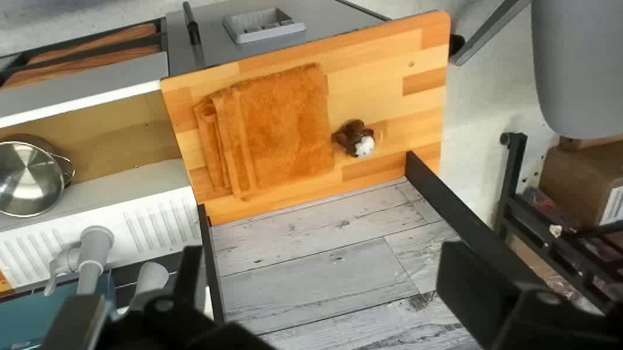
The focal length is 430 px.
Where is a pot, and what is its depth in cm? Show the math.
Position in the image: (18, 178)
Edge pixels: (5, 215), (32, 144)
Size in the image = √((32 - 5)² + (215 - 144)²) = 76 px
Actual size ≈ 11.3 cm
Depth = focal length × actual size / size in the image = 430 × 11.3 / 76 = 63.9 cm
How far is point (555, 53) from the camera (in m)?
0.69
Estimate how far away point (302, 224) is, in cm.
64.7
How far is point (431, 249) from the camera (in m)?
0.55
